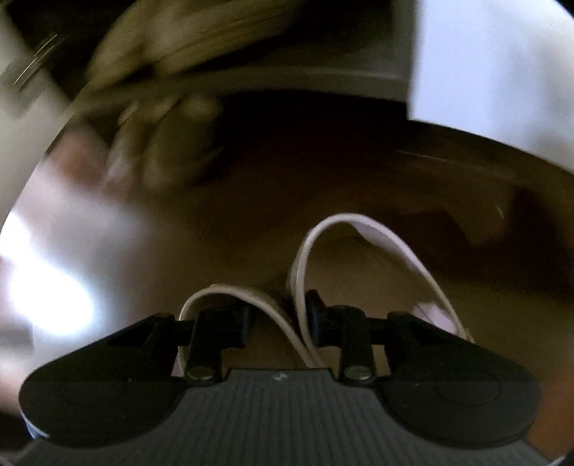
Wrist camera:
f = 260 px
> Can you estimate how far the white shoes located at [376, 243] is from the surface at [343, 269]? Use inches.
1.3 inches
> Camera-to-white shoes located at [376, 243] range? Use inches.
7.8 inches
> Depth of the surface at [138, 165] from the viewer? Use inches.
13.1 inches
> Which sits further from the lens, the surface at [350, 394] or the surface at [225, 82]?
the surface at [225, 82]
